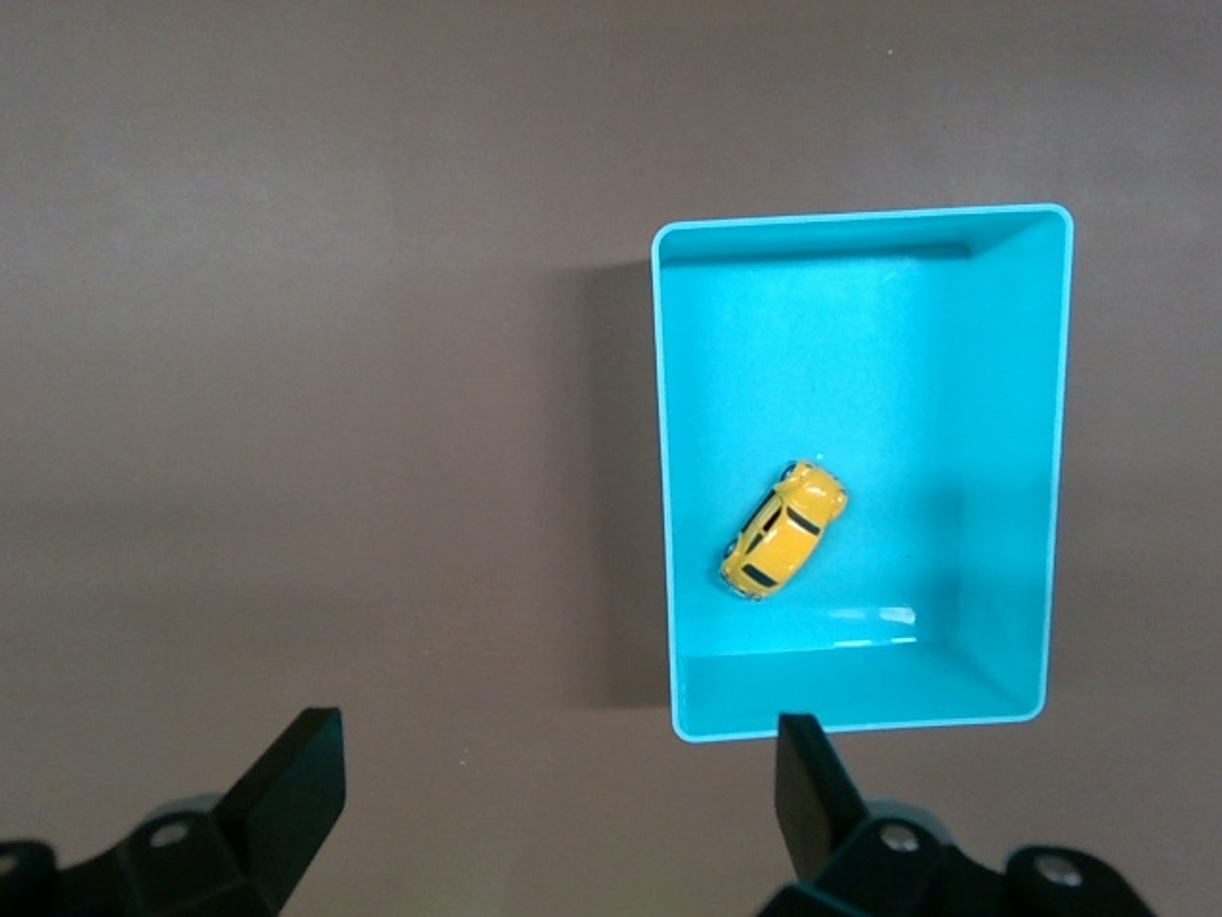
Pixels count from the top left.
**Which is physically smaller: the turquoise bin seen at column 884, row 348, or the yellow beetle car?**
the yellow beetle car

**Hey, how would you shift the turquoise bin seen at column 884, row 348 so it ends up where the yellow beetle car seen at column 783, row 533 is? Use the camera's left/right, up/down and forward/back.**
left 3.0 inches / down 5.2 inches / back 0.6 inches

